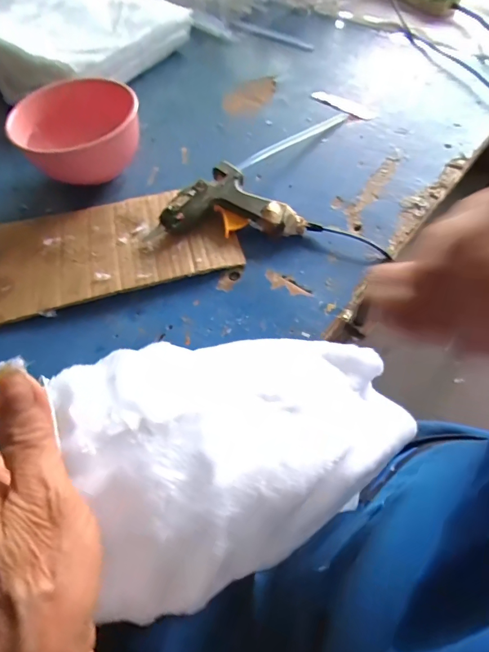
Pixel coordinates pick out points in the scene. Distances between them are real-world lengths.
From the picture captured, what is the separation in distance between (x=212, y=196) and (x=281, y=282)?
0.127 m

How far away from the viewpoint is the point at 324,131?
0.518 metres

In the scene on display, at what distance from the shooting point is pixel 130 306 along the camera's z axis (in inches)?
15.90

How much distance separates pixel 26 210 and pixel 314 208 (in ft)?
1.150

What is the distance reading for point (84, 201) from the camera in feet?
1.618

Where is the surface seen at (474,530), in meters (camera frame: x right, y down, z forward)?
(0.102, 0.090, 0.174)

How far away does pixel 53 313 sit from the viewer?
1.305 feet

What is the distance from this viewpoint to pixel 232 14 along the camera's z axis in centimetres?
70.3

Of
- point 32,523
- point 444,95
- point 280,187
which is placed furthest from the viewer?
point 444,95

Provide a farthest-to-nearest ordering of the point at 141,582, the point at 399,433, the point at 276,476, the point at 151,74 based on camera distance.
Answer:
the point at 151,74 → the point at 399,433 → the point at 276,476 → the point at 141,582

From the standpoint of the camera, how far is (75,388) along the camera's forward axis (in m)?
0.198

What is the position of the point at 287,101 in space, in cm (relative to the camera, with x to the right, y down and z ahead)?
(6.3, -33.2, 58.2)

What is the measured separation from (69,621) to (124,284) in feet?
1.034

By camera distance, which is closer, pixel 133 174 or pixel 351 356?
pixel 351 356

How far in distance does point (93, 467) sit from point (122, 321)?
0.794ft

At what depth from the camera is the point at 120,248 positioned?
0.433m

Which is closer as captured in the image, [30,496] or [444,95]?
[30,496]

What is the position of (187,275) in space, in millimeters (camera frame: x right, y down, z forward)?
(-59, -53, 409)

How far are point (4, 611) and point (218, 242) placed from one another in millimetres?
359

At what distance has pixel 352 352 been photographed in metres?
0.291

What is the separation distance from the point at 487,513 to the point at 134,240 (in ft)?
1.291

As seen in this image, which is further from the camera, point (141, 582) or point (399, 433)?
point (399, 433)

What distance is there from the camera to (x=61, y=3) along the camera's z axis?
0.671 m
